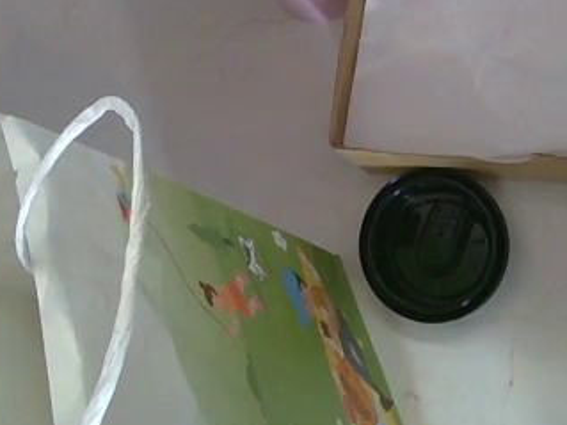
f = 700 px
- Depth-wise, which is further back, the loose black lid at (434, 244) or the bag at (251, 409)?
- the loose black lid
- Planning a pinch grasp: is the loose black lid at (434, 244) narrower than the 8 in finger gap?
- yes
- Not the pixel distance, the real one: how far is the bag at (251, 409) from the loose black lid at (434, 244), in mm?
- ~187 mm
